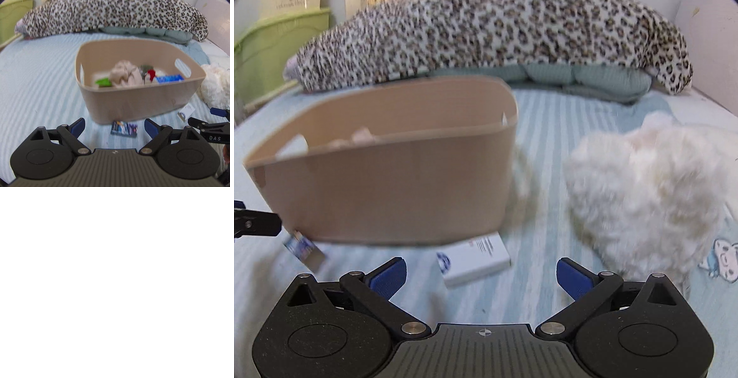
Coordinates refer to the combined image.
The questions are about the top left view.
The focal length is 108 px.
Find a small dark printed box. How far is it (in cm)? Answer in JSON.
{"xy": [124, 129], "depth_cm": 19.6}
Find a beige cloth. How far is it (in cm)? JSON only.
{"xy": [125, 74], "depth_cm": 24.7}
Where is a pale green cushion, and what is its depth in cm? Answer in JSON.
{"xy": [143, 32], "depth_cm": 67.0}
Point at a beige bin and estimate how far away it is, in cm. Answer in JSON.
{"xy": [138, 99], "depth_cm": 16.1}
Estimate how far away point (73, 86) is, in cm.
28.8
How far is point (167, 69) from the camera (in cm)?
34.3
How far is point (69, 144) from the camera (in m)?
0.065
